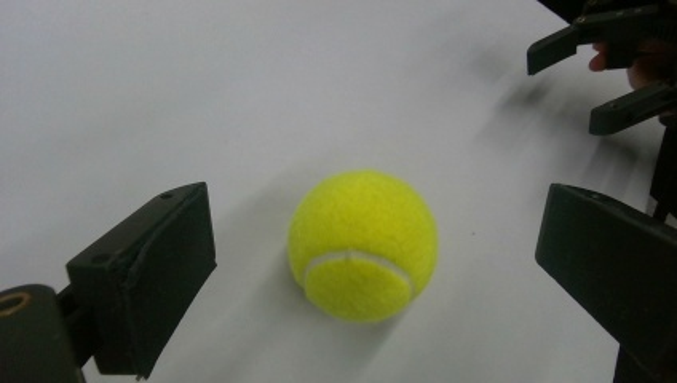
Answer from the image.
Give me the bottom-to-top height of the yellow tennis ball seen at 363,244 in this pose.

6.7 centimetres

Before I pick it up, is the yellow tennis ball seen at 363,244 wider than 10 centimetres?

no

